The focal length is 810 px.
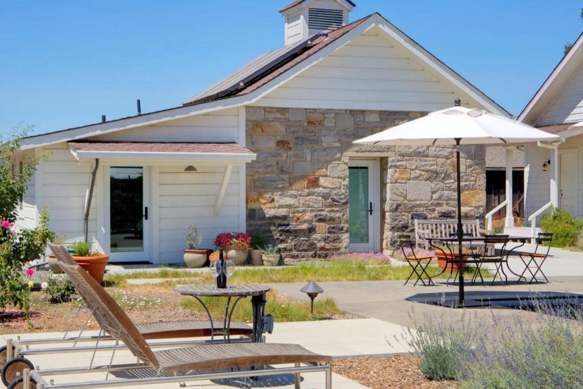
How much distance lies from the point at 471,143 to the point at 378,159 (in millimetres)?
6695

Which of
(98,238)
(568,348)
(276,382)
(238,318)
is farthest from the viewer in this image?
(98,238)

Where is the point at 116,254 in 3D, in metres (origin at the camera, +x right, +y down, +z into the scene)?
(-3.54, 1.22, 16.42)

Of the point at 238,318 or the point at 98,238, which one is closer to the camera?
the point at 238,318

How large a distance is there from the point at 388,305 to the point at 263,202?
6.81 meters

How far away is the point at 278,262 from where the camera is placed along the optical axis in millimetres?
17188

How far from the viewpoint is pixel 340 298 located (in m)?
11.7

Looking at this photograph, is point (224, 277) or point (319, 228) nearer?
point (224, 277)

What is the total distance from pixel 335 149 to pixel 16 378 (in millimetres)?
12831

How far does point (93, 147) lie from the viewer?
15.4 metres

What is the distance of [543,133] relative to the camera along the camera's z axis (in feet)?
35.1

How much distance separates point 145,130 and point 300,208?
373cm

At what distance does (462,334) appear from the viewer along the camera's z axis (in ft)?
22.4

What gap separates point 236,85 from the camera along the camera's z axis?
18989 mm

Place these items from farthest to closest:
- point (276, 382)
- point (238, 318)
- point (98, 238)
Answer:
1. point (98, 238)
2. point (238, 318)
3. point (276, 382)

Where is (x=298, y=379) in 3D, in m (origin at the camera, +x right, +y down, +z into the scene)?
(0.05, 1.41, 6.20)

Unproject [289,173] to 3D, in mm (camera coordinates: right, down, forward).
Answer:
(-36, -461, 17565)

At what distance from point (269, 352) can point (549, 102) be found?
69.2 feet

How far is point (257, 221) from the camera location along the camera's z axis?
17381mm

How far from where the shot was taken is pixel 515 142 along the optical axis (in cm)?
1175

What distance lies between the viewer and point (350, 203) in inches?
737

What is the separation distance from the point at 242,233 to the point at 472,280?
500 centimetres

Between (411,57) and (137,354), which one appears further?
(411,57)
